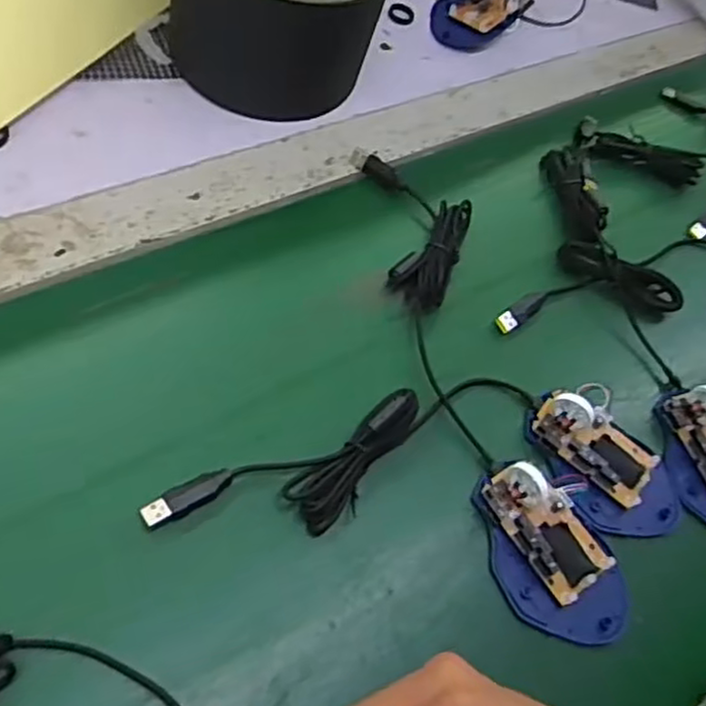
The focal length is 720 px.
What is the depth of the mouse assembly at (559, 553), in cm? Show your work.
Edge pixels: (483, 477), (608, 644)
True size ≈ 11.6 cm
Size in the image = √((608 - 483)² + (644 - 477)²) = 209 px
Depth = focal length · true size / size in the image = 720 · 11.6 / 209 = 40.0 cm
